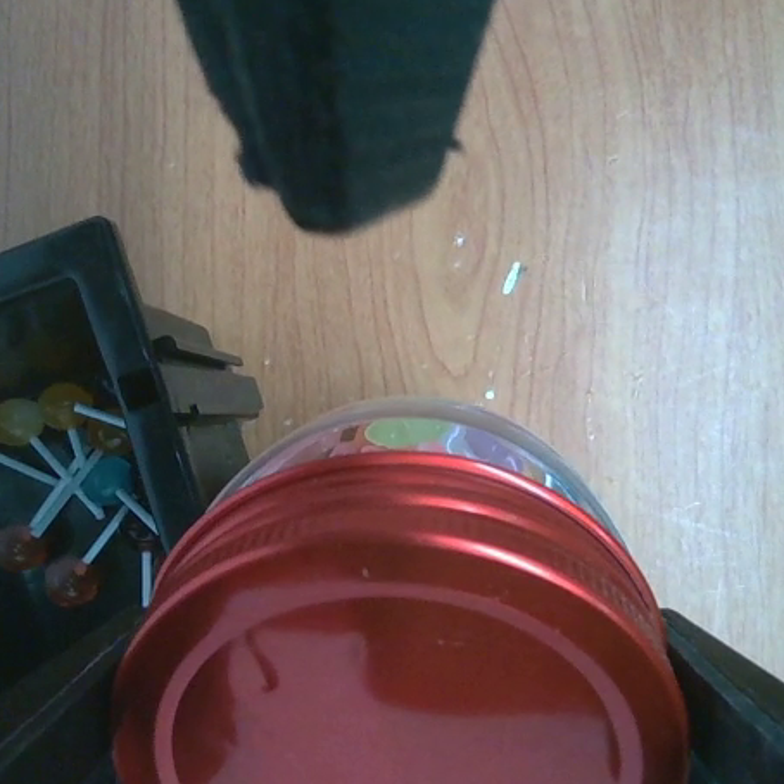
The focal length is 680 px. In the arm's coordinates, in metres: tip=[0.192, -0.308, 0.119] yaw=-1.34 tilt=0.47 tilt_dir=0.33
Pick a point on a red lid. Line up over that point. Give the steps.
Red lid: pixel (387, 632)
Going straight down, the gripper lands at: (402, 650)
Error right in the picture ≈ -0.001 m
Error up in the picture ≈ 0.009 m
Picture right, in the arm's axes = (cos(yaw), sin(yaw)) = (cos(-1.34), sin(-1.34)) = (0.229, -0.973)
Picture up, in the arm's axes = (-sin(yaw), cos(yaw)) = (0.973, 0.229)
Move = error right * picture right + error up * picture up = -0.001 * (0.229, -0.973) + 0.009 * (0.973, 0.229) = (0.009, 0.003) m
Target = tip + move = (0.192, -0.308) + (0.009, 0.003) = (0.201, -0.305) m
Distance to move = sqrt(0.009^2 + 0.003^2) = 0.009 m
Lined up before moving (within 0.02 m)? 0.009 < 0.02, so yes
